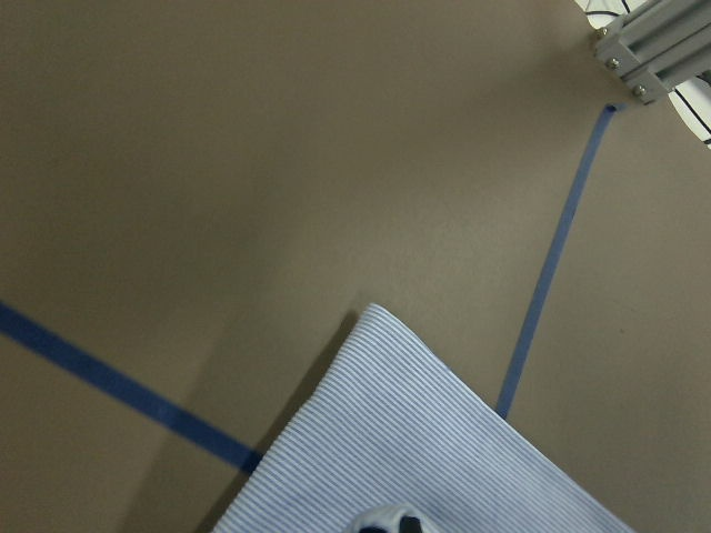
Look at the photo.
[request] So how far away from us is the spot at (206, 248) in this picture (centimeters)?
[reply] 24.9 cm
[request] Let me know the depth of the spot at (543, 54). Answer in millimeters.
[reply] 386 mm
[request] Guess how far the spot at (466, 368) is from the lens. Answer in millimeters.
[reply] 293 mm
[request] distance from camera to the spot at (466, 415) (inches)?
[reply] 11.2 in
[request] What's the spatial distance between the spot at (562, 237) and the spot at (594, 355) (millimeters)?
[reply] 82 mm
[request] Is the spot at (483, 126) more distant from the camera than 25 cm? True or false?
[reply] true
